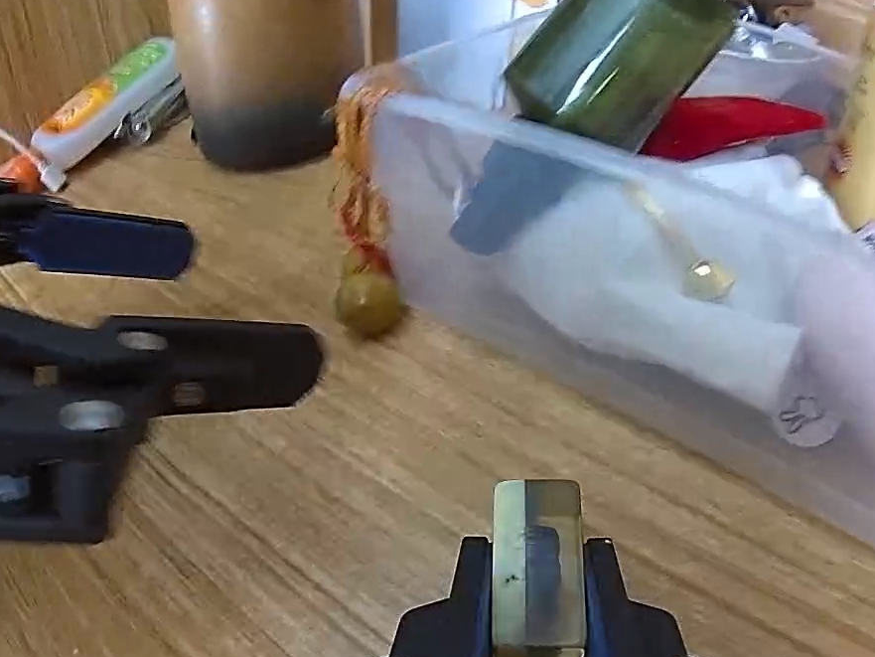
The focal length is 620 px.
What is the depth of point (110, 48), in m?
0.273
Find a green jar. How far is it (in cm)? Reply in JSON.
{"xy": [620, 45], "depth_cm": 13.1}
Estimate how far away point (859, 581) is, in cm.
13.6
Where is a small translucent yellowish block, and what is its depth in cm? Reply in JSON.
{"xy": [536, 518], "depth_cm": 10.8}
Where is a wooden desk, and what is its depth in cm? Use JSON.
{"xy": [340, 543], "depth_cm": 13.9}
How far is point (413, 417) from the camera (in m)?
0.164
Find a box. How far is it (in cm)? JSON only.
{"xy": [837, 443], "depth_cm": 12.7}
